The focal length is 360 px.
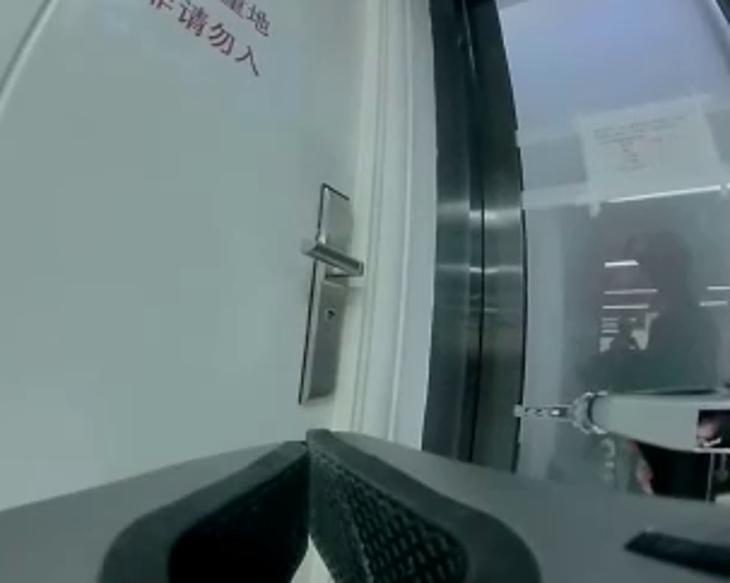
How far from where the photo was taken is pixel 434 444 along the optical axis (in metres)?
0.826

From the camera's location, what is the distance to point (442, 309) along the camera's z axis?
34.74 inches

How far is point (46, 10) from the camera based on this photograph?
20.7 centimetres

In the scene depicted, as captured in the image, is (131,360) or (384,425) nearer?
(131,360)

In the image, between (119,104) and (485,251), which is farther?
(485,251)

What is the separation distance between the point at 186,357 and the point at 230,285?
10.1cm

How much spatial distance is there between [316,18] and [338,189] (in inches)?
13.27

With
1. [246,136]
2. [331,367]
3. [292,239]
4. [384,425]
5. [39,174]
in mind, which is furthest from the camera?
[384,425]

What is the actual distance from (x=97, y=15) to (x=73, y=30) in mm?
35

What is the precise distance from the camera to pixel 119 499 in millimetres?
65

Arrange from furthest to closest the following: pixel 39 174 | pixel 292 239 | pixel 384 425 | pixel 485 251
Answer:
pixel 485 251 → pixel 384 425 → pixel 292 239 → pixel 39 174

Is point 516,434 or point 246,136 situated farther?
point 516,434

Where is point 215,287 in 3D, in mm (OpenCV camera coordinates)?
(-172, -3, 396)

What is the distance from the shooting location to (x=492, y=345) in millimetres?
910

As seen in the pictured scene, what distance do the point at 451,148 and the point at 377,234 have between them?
0.475m

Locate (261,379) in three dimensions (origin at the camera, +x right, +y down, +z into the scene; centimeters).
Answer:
(-13.2, 11.7, 45.5)

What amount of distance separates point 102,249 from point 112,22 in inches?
9.84

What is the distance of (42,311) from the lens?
236mm

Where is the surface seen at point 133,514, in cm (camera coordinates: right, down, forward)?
(-4.6, 4.8, 6.1)

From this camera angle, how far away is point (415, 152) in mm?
811

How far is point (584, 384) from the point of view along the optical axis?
80.2 cm

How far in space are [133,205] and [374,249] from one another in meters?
0.410

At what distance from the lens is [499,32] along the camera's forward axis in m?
1.036
